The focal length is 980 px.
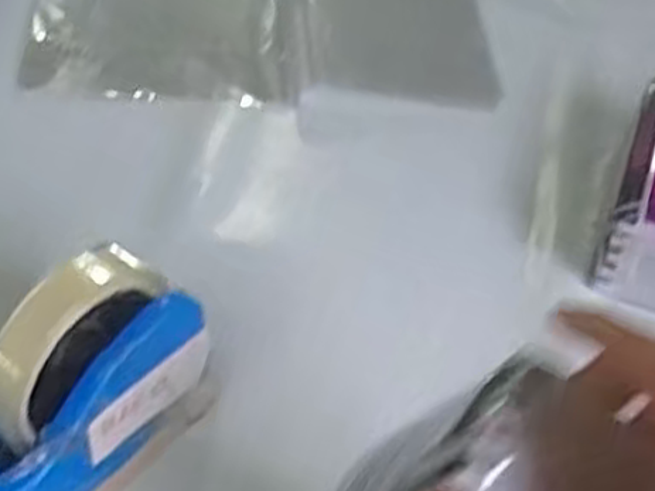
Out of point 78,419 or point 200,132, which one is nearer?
point 78,419

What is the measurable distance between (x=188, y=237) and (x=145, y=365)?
0.492 feet

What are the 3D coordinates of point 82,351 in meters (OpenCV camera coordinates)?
(-0.103, 0.045, 0.404)

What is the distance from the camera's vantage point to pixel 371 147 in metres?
0.616

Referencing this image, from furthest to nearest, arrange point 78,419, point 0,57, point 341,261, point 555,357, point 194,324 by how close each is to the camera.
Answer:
point 0,57, point 341,261, point 194,324, point 78,419, point 555,357

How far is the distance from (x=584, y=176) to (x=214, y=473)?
0.313 metres

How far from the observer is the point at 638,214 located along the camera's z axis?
1.680ft

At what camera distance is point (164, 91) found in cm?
62.9

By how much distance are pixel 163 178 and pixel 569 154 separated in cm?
25.9

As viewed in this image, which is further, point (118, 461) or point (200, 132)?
point (200, 132)

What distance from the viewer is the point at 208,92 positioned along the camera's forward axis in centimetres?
63.4

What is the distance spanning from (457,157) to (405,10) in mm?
119

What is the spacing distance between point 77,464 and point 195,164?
0.778ft

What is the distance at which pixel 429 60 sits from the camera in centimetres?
65.7

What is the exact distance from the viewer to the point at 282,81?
25.54 inches

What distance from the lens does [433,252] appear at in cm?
57.3

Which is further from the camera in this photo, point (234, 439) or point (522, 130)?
point (522, 130)

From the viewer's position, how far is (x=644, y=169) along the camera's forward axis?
1.769 ft

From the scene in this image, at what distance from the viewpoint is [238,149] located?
60.5 cm

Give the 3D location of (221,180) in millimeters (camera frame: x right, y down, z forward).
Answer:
(-64, -39, 588)

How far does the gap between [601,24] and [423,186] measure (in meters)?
0.197

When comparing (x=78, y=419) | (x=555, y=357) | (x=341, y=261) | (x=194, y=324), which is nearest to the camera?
(x=555, y=357)

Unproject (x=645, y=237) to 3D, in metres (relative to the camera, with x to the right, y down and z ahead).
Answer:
(0.159, -0.004, 0.510)
